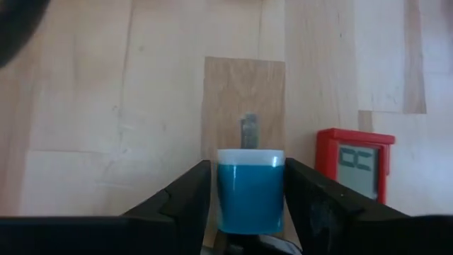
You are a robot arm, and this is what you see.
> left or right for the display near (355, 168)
I'd say right.
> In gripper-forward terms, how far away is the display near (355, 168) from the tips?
That'd be 0.2 in.
